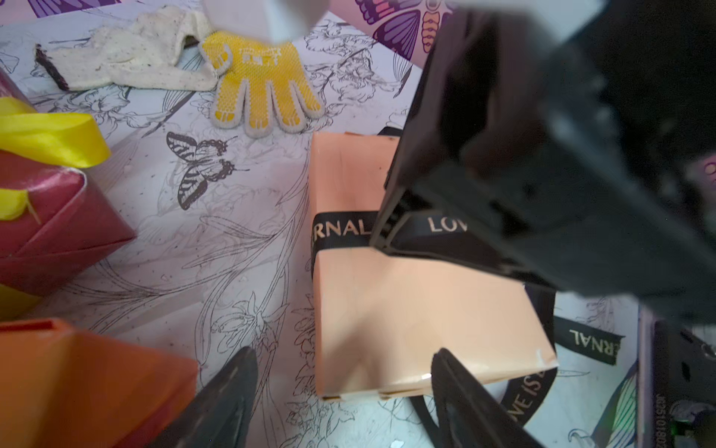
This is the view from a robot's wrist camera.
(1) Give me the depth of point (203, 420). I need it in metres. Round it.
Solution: Roughly 0.06 metres.
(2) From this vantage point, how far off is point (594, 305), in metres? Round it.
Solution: Roughly 0.24 metres.
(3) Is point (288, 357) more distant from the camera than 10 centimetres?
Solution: Yes.
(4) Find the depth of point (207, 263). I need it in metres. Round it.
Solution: Roughly 0.19 metres.
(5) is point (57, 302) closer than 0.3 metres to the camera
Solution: Yes.
